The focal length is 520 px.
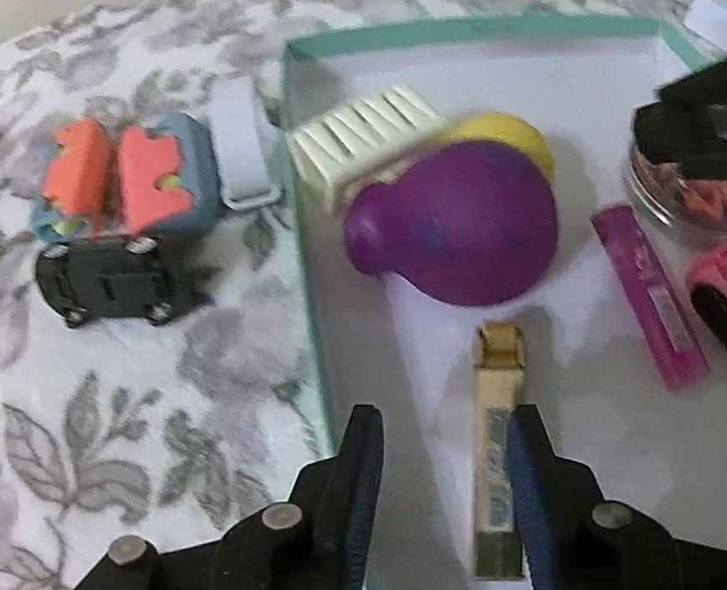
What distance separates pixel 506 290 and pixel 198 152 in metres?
0.152

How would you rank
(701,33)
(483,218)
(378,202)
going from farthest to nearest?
1. (701,33)
2. (378,202)
3. (483,218)

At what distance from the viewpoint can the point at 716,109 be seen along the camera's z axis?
0.181 feet

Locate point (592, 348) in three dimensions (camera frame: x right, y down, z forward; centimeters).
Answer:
(8.4, 2.0, 17.5)

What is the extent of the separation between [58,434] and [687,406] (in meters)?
0.244

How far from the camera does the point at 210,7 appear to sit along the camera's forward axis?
1.068 feet

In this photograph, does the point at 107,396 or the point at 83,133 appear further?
the point at 83,133

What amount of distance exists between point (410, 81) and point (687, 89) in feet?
0.703

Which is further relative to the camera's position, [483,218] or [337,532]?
[483,218]

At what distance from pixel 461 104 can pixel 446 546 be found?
0.203 m

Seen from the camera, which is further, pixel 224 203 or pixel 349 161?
pixel 224 203

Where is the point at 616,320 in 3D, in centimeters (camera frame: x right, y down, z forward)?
(9.6, 1.0, 18.0)

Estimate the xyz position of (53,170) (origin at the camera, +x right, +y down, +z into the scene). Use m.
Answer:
(-0.162, -0.062, 0.225)

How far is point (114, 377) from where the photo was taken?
0.615 ft

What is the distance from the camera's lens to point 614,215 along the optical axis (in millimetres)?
190

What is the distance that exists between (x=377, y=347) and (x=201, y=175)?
11.0 cm

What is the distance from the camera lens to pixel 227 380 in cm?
18.4

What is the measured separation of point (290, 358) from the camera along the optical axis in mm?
186

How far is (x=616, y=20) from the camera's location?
246mm

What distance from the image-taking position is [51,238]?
222 mm

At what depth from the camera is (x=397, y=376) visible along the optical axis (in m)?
0.177

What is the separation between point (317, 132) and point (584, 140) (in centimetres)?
13.6

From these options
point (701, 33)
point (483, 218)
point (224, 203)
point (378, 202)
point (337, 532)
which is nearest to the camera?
point (337, 532)
